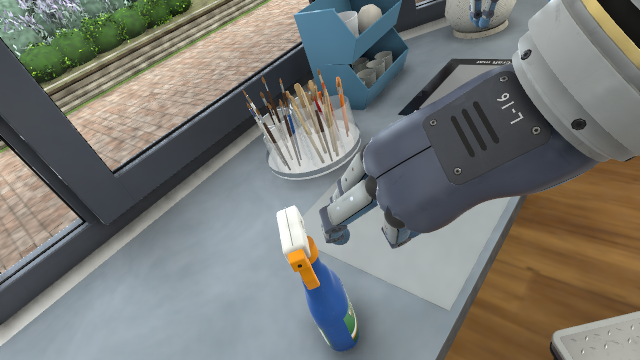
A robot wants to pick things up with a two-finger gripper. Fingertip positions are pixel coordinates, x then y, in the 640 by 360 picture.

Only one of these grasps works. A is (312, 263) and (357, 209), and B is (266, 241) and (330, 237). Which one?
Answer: B

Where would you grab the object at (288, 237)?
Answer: [[279, 255], [319, 240]]

